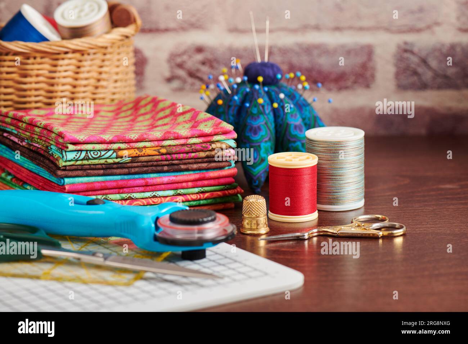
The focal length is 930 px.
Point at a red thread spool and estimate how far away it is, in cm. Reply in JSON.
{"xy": [292, 187], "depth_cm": 59.3}
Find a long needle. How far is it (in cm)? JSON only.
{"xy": [255, 37], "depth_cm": 79.0}
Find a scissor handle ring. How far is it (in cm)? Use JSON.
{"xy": [369, 218], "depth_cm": 59.1}
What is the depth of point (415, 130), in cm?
90.9
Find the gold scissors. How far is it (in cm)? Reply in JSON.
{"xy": [351, 229], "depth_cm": 56.5}
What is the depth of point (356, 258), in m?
0.529
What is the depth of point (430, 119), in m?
0.906
